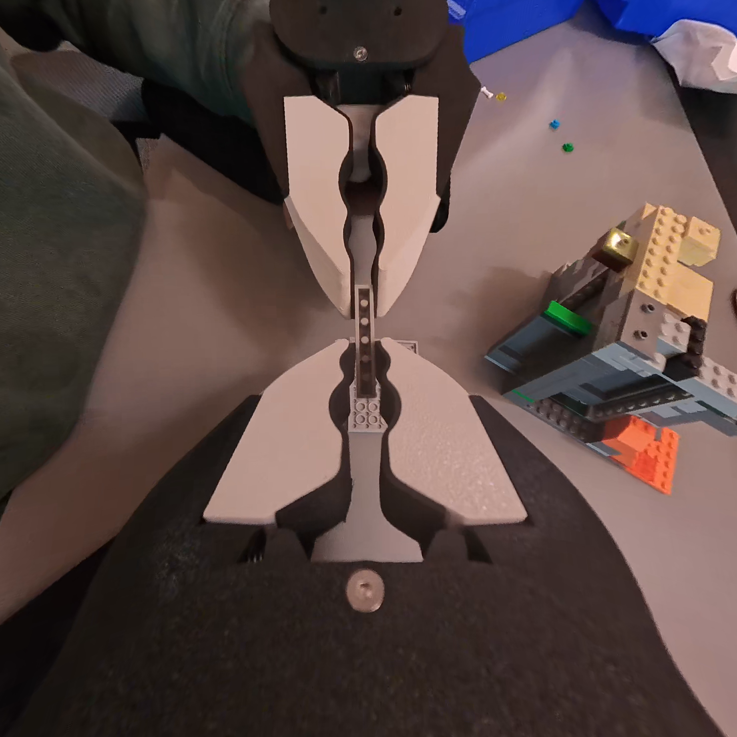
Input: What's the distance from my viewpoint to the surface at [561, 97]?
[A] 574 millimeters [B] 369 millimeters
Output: B
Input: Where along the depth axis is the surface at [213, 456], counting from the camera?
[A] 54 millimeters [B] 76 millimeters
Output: B
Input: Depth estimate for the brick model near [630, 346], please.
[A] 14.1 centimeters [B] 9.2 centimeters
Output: A
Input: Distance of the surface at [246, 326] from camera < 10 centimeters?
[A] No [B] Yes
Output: A
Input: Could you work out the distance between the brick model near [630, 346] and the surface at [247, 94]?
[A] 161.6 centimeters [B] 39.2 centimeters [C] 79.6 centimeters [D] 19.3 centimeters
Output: D
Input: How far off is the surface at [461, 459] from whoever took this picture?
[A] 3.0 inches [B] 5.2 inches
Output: A
